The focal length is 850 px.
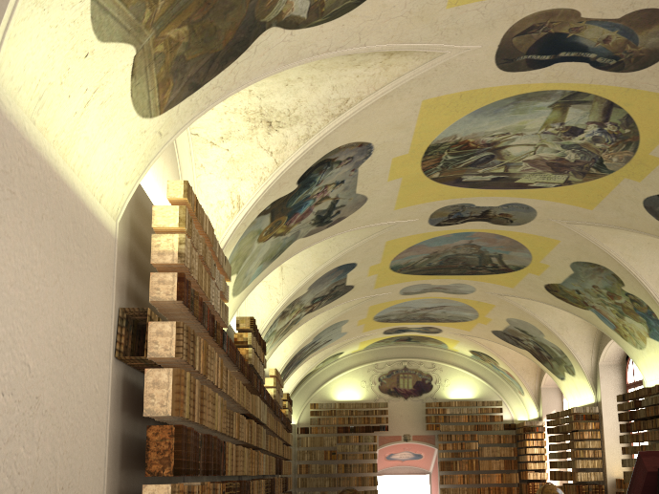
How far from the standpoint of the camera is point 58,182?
6429 millimetres

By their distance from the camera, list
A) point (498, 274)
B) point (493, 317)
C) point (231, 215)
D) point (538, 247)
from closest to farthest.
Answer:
point (231, 215) < point (538, 247) < point (498, 274) < point (493, 317)

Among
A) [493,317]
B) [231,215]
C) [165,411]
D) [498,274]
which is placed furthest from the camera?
[493,317]

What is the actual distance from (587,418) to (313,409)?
13.6 metres

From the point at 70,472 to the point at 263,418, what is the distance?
12.4 meters

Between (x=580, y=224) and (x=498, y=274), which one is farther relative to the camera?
(x=498, y=274)

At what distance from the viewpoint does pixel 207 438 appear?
32.7ft

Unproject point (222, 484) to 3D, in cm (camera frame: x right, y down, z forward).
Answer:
(-144, 320, 1135)

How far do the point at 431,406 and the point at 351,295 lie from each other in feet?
43.7

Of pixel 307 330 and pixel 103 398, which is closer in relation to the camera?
pixel 103 398

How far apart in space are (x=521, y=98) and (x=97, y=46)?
27.2 feet

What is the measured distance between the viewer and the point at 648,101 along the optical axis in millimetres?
12971

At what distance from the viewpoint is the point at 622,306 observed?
72.3 ft

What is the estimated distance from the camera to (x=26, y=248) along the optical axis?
5713 mm

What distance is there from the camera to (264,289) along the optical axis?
2003cm

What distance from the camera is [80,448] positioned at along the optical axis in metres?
6.83

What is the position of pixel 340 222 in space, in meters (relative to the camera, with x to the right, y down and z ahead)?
(0.22, -0.49, 16.98)

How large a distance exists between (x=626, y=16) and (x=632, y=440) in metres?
14.6

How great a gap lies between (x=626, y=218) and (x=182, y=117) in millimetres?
11827

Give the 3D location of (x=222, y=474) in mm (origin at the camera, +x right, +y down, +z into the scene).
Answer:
(-1439, 3063, 11374)

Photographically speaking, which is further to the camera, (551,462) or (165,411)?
(551,462)

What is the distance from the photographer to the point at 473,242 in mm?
21329

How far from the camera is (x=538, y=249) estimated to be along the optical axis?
21228mm
